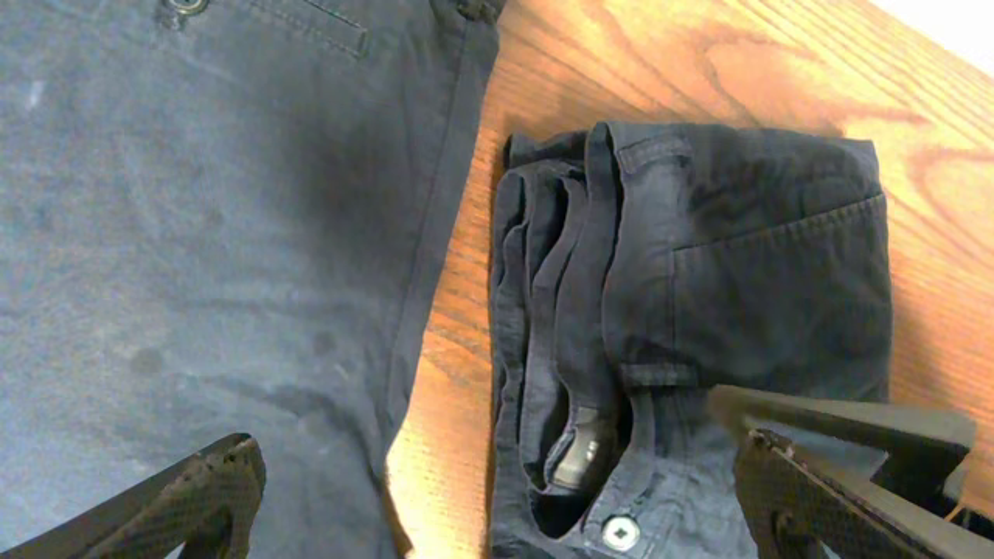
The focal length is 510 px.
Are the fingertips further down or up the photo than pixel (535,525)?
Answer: The fingertips are further up in the photo.
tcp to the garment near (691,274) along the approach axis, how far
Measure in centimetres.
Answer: The garment near (691,274) is 15.6 cm ahead.
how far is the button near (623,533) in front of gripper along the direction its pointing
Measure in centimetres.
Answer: Around 9.3 cm to go.
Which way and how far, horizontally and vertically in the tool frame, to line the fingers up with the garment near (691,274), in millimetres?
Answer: Go 95 mm to the right and 35 mm down.
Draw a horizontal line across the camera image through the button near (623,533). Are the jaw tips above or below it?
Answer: The jaw tips appear above the button near (623,533) in the camera image.
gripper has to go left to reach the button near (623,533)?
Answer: No
